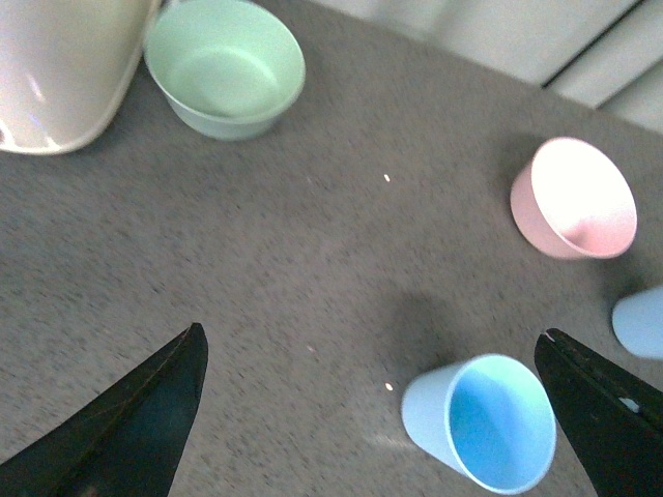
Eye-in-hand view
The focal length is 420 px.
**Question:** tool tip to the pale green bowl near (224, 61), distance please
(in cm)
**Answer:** 34.2 centimeters.

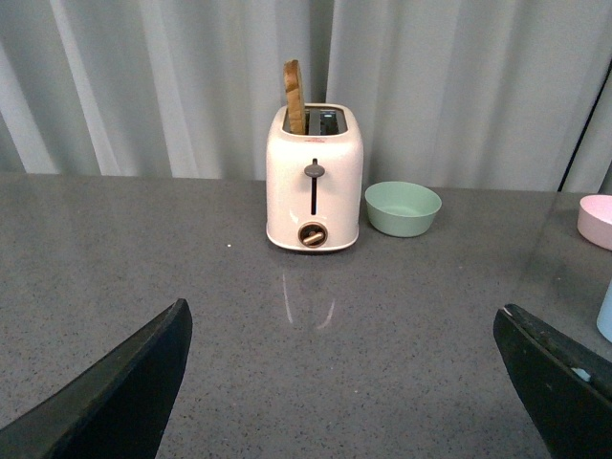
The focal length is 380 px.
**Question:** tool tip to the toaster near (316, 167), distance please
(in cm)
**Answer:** 36.6 centimeters.

